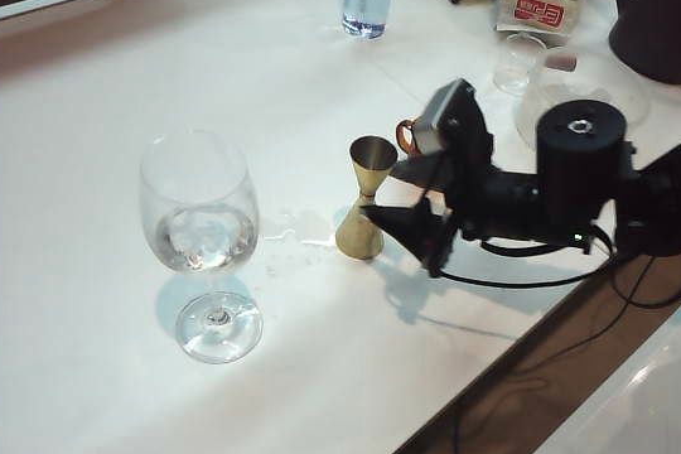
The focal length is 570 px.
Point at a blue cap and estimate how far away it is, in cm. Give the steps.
Pixel: (363, 11)
Edge pixels: (341, 15), (387, 15)
Apparent size = 387 − 341 = 46 px
Actual size ≈ 6.4 cm
Distance from the camera = focal length × actual size ÷ apparent size = 570 × 6.4 ÷ 46 = 79.3 cm
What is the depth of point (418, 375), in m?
0.534
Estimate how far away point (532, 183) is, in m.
0.468
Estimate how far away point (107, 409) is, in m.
0.470
